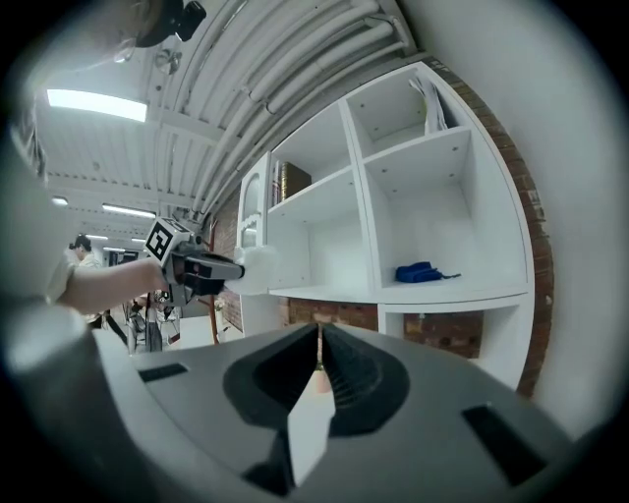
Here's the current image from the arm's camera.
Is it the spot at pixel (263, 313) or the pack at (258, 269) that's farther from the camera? The spot at pixel (263, 313)
